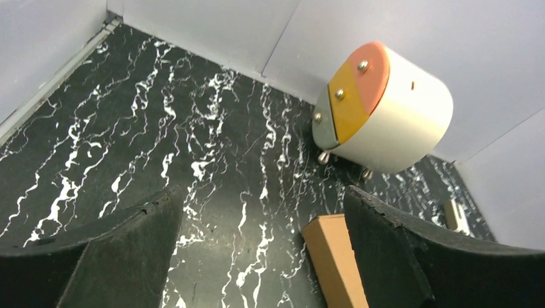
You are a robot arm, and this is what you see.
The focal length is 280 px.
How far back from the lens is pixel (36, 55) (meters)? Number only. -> 0.433
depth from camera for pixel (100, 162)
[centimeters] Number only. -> 41.2
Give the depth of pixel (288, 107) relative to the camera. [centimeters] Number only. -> 73.0
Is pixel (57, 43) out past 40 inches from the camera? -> no
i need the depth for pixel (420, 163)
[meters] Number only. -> 0.855
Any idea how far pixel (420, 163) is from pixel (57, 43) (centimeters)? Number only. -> 94.5
